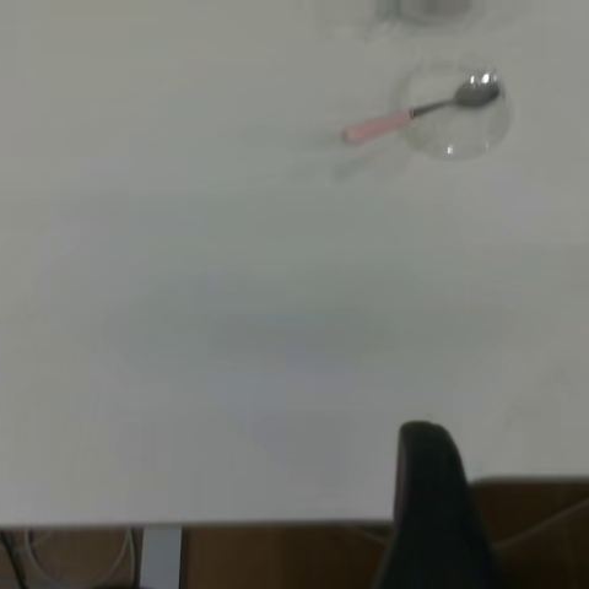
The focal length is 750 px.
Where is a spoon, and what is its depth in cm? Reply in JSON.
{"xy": [480, 88], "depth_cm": 57.3}
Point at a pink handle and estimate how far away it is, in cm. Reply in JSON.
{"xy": [357, 134], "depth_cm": 56.0}
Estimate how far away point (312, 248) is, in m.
0.52
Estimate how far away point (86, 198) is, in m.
0.54
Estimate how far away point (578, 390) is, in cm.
47.7
